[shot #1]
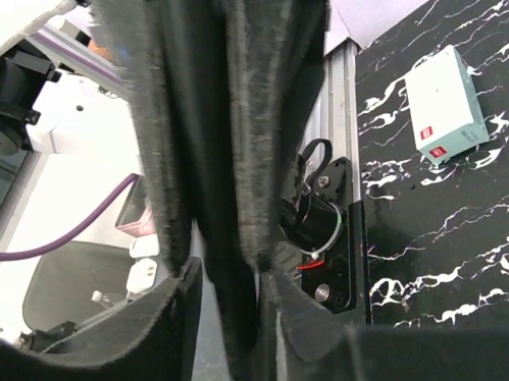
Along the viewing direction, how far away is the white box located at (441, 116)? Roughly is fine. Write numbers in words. Forty-two centimetres
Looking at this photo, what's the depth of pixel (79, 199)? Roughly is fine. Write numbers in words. Two hundred twenty-seven centimetres
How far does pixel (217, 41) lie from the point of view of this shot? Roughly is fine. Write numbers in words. Nine centimetres
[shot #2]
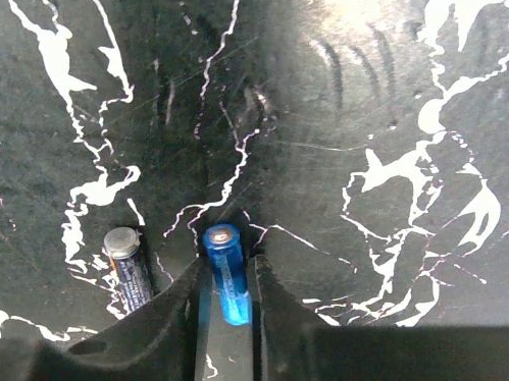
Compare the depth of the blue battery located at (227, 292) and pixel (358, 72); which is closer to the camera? Pixel (358, 72)
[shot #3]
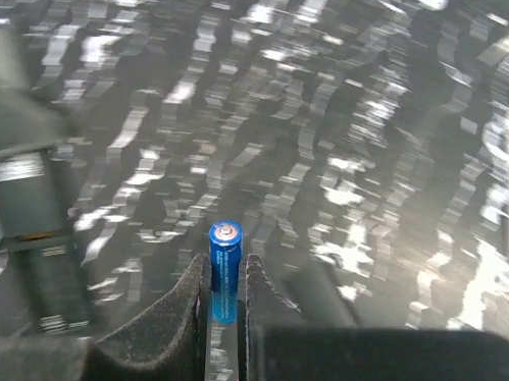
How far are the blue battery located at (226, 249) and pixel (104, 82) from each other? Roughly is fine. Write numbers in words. Forty centimetres
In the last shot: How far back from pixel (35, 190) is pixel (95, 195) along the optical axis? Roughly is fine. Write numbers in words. Twenty-five centimetres
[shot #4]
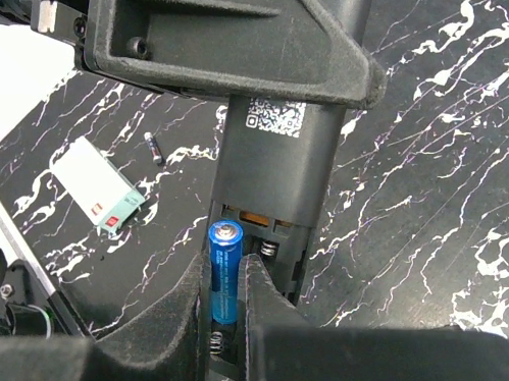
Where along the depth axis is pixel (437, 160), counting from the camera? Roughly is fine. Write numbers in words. Forty-three centimetres
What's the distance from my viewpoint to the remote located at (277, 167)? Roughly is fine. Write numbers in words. Fourteen centimetres
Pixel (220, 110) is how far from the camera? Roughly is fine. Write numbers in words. Fifty-three centimetres
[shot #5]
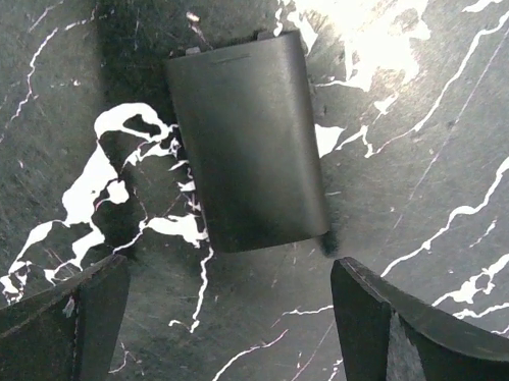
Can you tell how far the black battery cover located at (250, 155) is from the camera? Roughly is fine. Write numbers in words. Thirteen centimetres
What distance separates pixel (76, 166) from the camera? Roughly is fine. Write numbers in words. Fourteen centimetres
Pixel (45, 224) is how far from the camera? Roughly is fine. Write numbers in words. Fifteen centimetres
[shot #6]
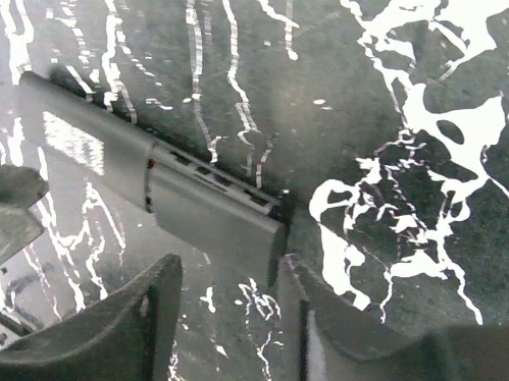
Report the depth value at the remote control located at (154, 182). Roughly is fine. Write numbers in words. Nineteen centimetres
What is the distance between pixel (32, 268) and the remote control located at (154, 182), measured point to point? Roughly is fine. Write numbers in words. Twenty-one centimetres
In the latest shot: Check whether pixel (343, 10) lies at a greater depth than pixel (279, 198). No
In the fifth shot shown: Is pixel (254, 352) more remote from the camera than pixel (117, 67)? Yes
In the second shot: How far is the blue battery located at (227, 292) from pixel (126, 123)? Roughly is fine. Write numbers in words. Seven centimetres
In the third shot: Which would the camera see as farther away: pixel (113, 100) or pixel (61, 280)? Pixel (113, 100)
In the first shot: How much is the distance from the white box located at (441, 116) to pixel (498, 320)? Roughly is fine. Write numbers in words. Nineteen centimetres
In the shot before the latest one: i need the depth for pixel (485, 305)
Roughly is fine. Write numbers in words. Seventeen centimetres
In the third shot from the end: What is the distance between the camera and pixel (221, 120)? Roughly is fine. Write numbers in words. Fifty-two centimetres
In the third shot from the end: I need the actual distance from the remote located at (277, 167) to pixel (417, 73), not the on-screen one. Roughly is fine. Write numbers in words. Thirty-eight centimetres
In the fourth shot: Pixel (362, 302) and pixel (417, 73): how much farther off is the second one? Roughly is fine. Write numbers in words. Seven centimetres
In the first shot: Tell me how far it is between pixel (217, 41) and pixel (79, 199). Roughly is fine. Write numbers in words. Two hundred thirty-five centimetres
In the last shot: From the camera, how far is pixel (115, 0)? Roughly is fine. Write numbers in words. Eighteen centimetres
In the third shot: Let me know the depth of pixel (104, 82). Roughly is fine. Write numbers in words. Forty-eight centimetres
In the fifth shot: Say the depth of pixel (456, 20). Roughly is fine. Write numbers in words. Twelve centimetres
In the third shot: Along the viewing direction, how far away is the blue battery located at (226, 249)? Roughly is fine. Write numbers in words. Thirteen centimetres
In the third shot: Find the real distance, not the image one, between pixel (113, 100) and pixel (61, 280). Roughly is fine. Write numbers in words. Thirty centimetres
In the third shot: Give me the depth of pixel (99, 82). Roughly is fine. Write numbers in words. Forty-eight centimetres
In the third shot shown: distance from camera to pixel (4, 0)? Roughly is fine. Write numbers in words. Fifty-six centimetres
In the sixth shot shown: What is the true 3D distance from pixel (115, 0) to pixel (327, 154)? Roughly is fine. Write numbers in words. Eleven centimetres
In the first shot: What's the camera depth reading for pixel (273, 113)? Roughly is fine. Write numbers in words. Nine centimetres
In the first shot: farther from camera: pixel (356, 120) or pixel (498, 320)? Pixel (356, 120)
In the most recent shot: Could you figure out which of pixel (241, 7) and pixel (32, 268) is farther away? Pixel (32, 268)
